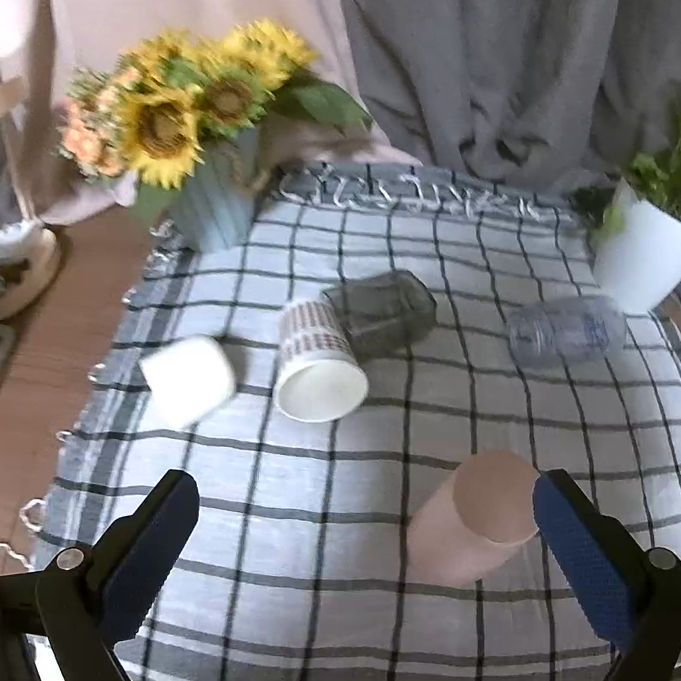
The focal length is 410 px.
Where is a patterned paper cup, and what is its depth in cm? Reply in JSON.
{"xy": [320, 384], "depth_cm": 31.0}
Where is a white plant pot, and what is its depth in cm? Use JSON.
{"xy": [638, 267], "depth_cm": 41.0}
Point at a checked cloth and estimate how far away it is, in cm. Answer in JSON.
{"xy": [287, 609], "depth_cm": 24.3}
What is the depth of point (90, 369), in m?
0.358
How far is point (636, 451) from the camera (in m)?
0.331
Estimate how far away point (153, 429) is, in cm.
32.1
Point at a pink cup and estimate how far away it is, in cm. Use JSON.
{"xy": [475, 519], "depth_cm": 19.3}
